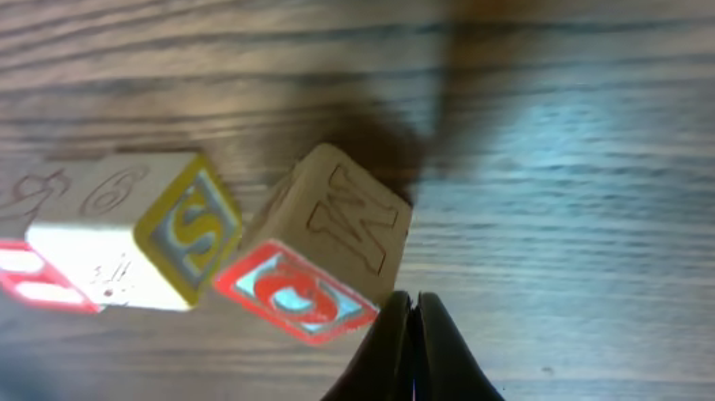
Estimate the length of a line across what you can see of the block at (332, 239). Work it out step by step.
Physical span: about 4.0 cm
Edges: (277, 325), (373, 177)
Apparent span = sqrt((373 - 277)^2 + (325 - 177)^2) = 176 px
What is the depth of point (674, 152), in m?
0.088
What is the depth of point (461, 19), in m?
0.079
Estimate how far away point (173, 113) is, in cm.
10.8
